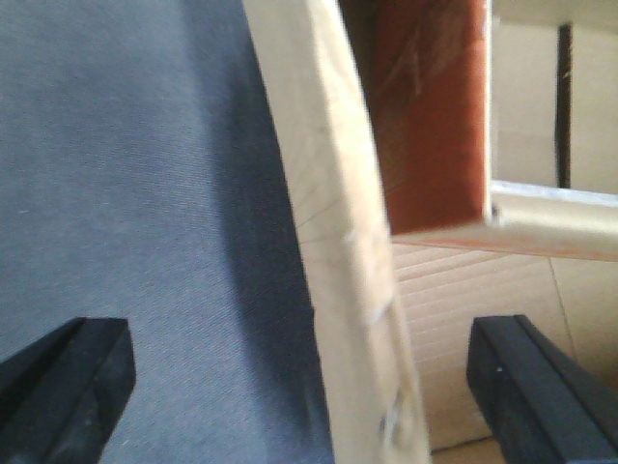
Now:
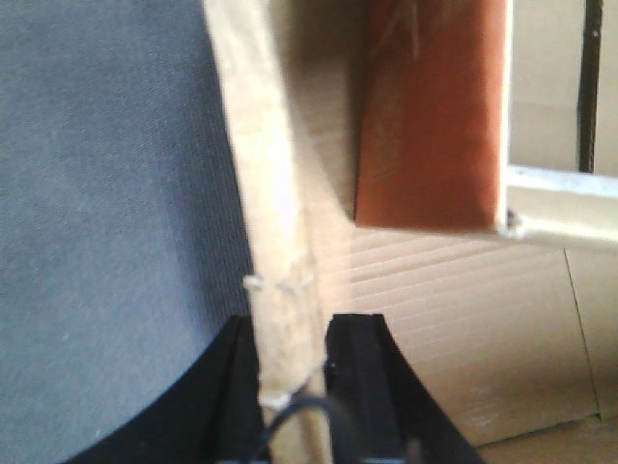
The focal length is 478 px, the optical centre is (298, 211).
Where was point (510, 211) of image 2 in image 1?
[494, 206]
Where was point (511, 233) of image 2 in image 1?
[495, 223]
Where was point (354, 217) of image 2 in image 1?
hidden
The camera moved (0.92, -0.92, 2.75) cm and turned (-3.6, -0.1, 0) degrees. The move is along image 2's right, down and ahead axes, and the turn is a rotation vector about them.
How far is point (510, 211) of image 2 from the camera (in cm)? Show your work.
Same point in image 1: (494, 206)
Lens distortion: small
With the camera's turn undone = (494, 206) rotated by (3.6, 0.1, 0) degrees = (495, 176)
Shift in y = 176 − 211 = -35 px
Pixels from centre = 176 − 211 = -35 px
Depth = (focal length × move down − pixels from centre × move ahead) ÷ shift = (478 × (-0.92) − (-35) × 2.75) ÷ (-35) = (-439.76 − (-96.25)) ÷ (-35) = -343.51 ÷ (-35) = 9.8 cm
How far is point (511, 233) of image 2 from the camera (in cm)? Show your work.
Same point in image 1: (495, 223)
Lens distortion: small
With the camera's turn undone = (495, 223) rotated by (3.6, 0.1, 0) degrees = (496, 193)
Shift in y = 193 − 233 = -40 px
Pixels from centre = 193 − 211 = -18 px
Depth = (focal length × move down − pixels from centre × move ahead) ÷ shift = (478 × (-0.92) − (-18) × 2.75) ÷ (-40) = (-439.76 − (-49.5)) ÷ (-40) = -390.26 ÷ (-40) = 9.8 cm
